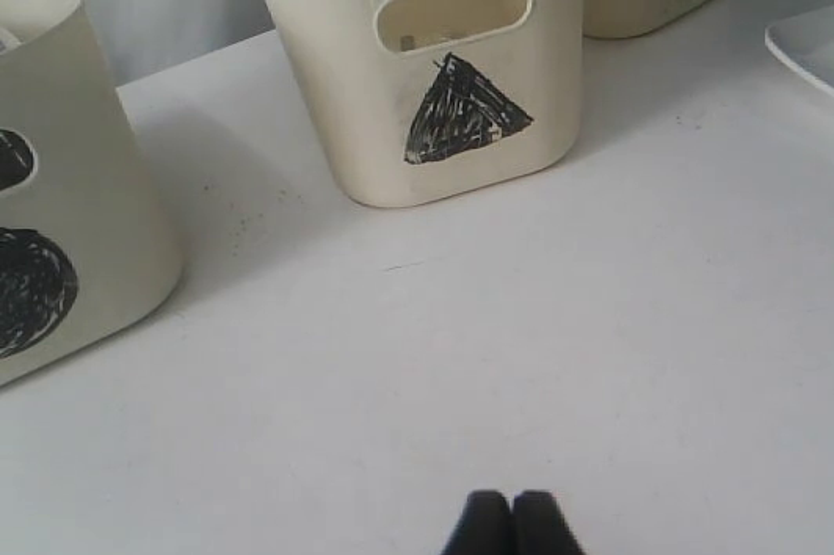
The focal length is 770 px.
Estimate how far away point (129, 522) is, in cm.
30.3
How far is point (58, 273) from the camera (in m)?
0.357
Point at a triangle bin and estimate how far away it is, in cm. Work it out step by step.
Position in the image: (472, 110)
Edges: (308, 103), (580, 103)
Span in pixels = 580 − 308 = 272 px
Real span ≈ 15.7 cm
Distance from the camera = focal length × real span / span in pixels = 770 × 15.7 / 272 = 44.4 cm
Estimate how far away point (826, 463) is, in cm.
28.1
